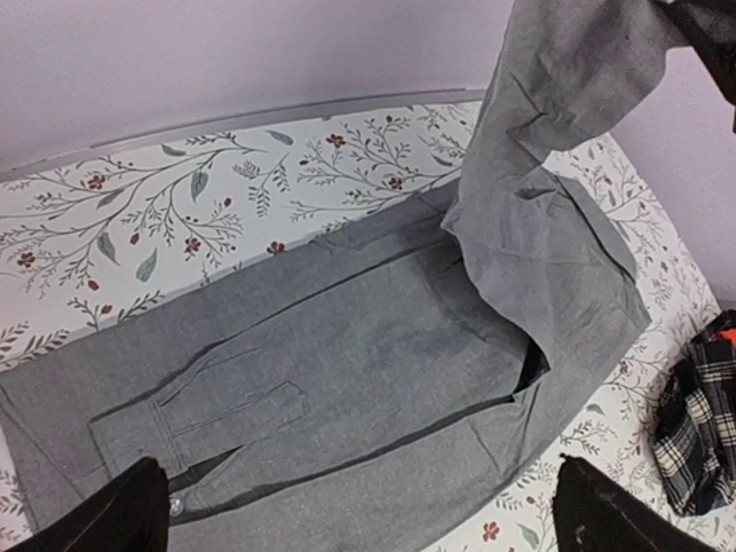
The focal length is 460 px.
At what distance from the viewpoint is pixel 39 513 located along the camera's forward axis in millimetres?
221

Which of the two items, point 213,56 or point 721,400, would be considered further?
point 721,400

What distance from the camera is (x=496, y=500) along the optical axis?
1.100 feet

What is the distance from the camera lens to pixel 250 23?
0.345 m

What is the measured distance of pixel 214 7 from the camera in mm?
311

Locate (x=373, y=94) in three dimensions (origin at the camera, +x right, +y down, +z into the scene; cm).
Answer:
(0.7, -21.9, 52.0)

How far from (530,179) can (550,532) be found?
1.239ft

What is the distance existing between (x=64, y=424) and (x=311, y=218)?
0.264 meters

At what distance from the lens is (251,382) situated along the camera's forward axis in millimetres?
309

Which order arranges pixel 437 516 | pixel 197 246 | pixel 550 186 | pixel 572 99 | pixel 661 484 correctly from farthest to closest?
pixel 550 186
pixel 661 484
pixel 197 246
pixel 437 516
pixel 572 99

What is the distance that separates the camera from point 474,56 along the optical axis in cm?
53.9

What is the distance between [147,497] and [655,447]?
47.8cm

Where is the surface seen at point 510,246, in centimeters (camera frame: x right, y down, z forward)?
(14.2, -2.9, 43.8)

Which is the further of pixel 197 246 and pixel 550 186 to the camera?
pixel 550 186

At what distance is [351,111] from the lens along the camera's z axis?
1.579ft

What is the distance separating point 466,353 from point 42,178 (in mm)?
402

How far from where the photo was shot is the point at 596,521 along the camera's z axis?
0.075 m

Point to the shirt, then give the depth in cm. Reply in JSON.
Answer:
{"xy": [337, 386], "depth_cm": 32.8}
